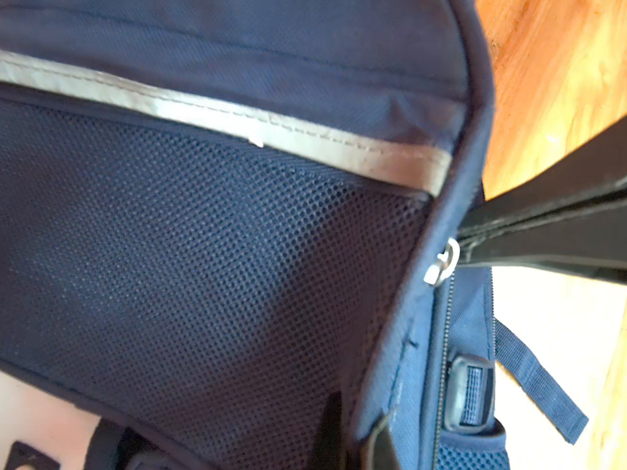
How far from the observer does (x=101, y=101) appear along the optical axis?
0.10m

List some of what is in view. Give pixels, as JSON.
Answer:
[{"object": "metal zip slider", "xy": [441, 265]}]

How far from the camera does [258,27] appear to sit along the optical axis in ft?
0.28

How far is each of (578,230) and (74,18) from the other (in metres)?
0.15

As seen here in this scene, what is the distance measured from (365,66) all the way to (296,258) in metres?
0.05

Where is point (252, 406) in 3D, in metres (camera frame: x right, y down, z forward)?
(-0.017, 0.047, 0.098)

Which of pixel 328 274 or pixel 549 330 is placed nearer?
pixel 328 274

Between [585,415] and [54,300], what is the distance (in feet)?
1.14

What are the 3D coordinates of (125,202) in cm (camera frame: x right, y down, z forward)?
(-5.7, -1.0, 10.6)

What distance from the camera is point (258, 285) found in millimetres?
94

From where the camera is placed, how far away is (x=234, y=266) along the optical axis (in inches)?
3.78

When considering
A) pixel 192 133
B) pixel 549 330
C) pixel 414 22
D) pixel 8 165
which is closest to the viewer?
pixel 414 22

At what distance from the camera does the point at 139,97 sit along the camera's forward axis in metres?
0.10

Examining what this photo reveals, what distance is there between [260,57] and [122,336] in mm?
91

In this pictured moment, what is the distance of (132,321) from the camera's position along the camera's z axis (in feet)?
0.36

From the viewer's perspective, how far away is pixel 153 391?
10.9 centimetres

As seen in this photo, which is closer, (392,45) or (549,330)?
(392,45)

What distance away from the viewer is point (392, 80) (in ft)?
0.24
